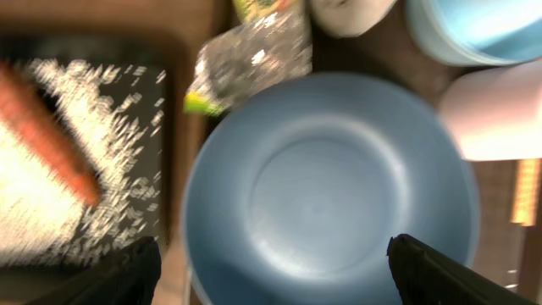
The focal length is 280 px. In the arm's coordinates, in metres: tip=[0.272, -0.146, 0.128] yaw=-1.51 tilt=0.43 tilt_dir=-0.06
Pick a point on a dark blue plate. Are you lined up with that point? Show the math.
Dark blue plate: at (330, 172)
Where the gripper would land: (262, 189)
Offset right in the picture ≈ 0.056 m
Offset up in the picture ≈ 0.015 m
Picture right, in the arm's axes = (cos(yaw), sin(yaw)) = (cos(-1.51), sin(-1.51)) = (0.061, -0.998)
Picture up, in the arm's axes = (-sin(yaw), cos(yaw)) = (0.998, 0.061)
Move = offset right · picture right + offset up · picture up = 0.056 · (0.061, -0.998) + 0.015 · (0.998, 0.061) = (0.018, -0.055) m
New position = tip + move = (0.272, -0.146) + (0.018, -0.055) = (0.290, -0.201) m
Length of the move = √(0.018² + (-0.055)²) = 0.058 m
Lined up (within 0.02 m)? 0.058 ≥ 0.02, so no
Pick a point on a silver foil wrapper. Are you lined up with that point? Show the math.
Silver foil wrapper: at (258, 55)
Where the gripper would land: (262, 189)
Offset right in the picture ≈ -0.005 m
Offset up in the picture ≈ 0.104 m
Picture right, in the arm's axes = (cos(yaw), sin(yaw)) = (cos(-1.51), sin(-1.51)) = (0.061, -0.998)
Picture up, in the arm's axes = (-sin(yaw), cos(yaw)) = (0.998, 0.061)
Move = offset right · picture right + offset up · picture up = -0.005 · (0.061, -0.998) + 0.104 · (0.998, 0.061) = (0.103, 0.011) m
New position = tip + move = (0.272, -0.146) + (0.103, 0.011) = (0.375, -0.135) m
Length of the move = √(0.103² + 0.011²) = 0.104 m
Lined up (within 0.02 m)? 0.104 ≥ 0.02, so no
